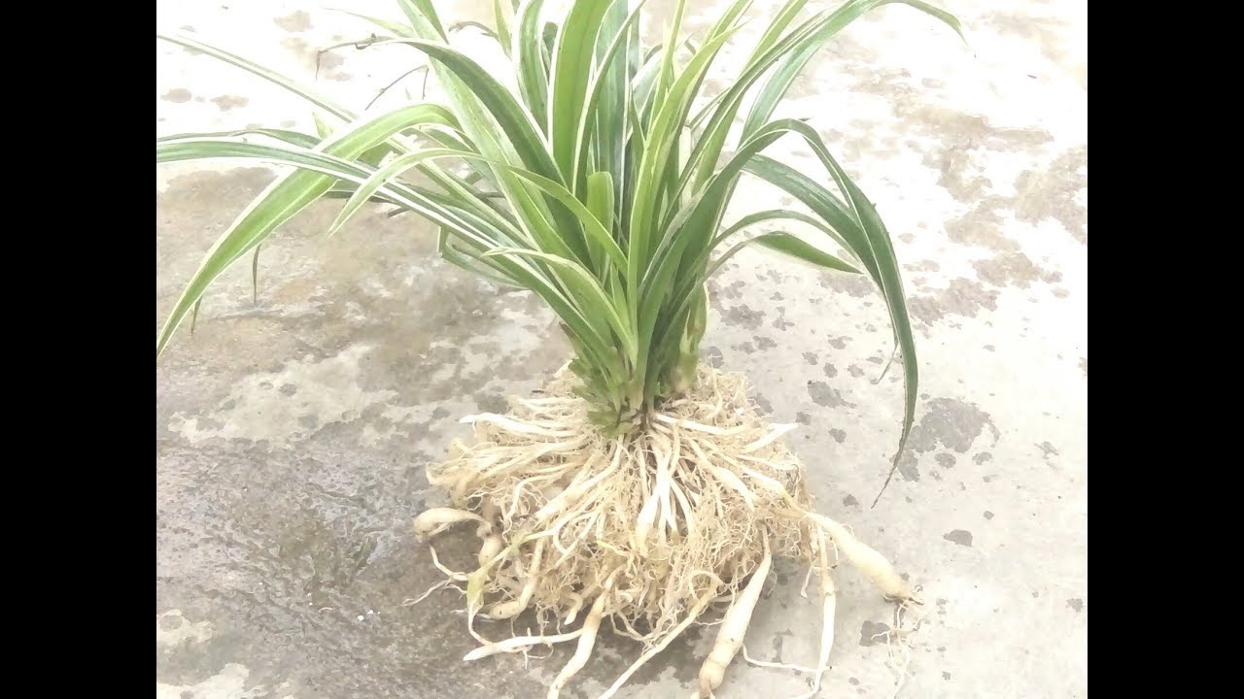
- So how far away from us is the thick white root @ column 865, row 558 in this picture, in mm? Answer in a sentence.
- Its depth is about 644 mm.
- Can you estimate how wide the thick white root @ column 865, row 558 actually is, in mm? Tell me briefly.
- 13 mm
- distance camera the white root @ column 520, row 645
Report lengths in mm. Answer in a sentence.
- It's roughly 639 mm from the lens.
